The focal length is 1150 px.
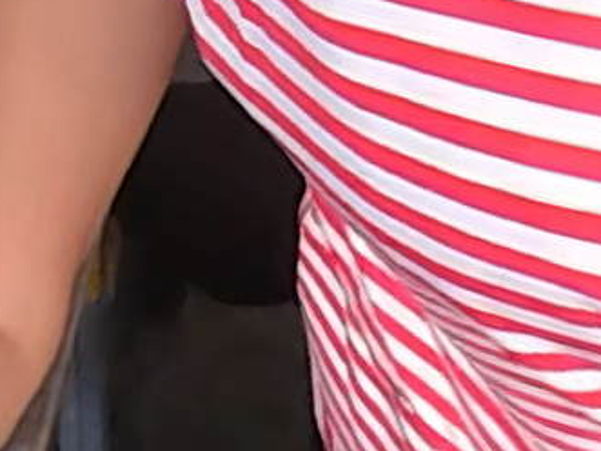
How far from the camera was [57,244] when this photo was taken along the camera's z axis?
0.421 meters

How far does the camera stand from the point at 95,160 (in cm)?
42.9

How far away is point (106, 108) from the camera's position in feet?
1.394

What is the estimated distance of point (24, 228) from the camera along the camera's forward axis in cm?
41.7

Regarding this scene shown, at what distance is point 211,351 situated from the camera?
138.7cm

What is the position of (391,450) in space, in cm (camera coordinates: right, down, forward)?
(3.3, 8.6, 46.2)

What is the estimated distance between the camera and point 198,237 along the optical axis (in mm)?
1005

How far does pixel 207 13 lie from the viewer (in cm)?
25.8

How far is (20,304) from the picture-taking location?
412mm

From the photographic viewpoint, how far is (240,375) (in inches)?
55.16
